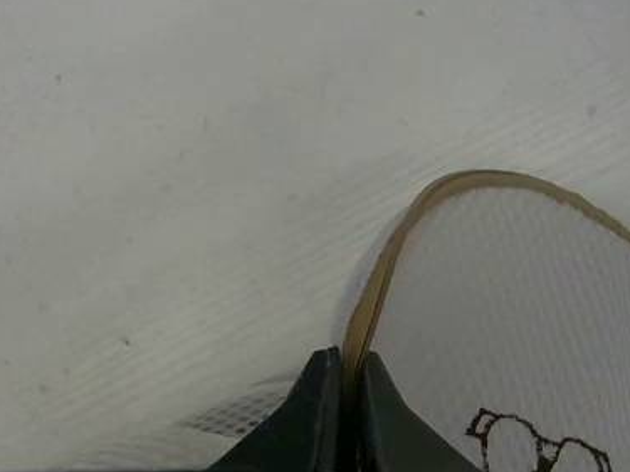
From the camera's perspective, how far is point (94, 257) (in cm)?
27.3

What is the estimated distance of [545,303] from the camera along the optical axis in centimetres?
22.2

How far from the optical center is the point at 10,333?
0.282 m

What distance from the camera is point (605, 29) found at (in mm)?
226

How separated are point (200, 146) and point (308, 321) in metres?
0.080

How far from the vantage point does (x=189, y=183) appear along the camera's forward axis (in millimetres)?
263

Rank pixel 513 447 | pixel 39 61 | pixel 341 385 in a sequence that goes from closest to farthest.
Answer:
pixel 341 385 < pixel 513 447 < pixel 39 61

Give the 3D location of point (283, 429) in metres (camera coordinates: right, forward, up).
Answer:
(-0.005, 0.097, -0.029)

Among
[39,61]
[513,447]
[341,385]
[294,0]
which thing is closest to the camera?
[341,385]

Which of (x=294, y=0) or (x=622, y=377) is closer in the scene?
(x=622, y=377)

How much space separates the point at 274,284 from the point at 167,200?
0.180 ft

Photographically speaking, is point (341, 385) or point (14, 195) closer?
point (341, 385)

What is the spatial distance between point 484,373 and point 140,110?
0.166 metres

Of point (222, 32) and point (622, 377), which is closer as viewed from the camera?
point (622, 377)

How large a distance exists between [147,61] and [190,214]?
0.063 meters

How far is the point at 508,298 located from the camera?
0.735 ft

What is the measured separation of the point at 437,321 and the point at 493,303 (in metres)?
0.020

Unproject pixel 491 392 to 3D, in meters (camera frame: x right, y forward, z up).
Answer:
(0.060, 0.218, -0.053)

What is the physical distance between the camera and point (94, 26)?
0.899 ft

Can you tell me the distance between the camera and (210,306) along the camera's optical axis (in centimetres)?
26.0

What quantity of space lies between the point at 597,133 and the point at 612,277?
5.0 cm

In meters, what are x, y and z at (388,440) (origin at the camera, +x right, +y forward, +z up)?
(0.010, 0.091, -0.029)

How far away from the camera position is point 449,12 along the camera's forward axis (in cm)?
23.9
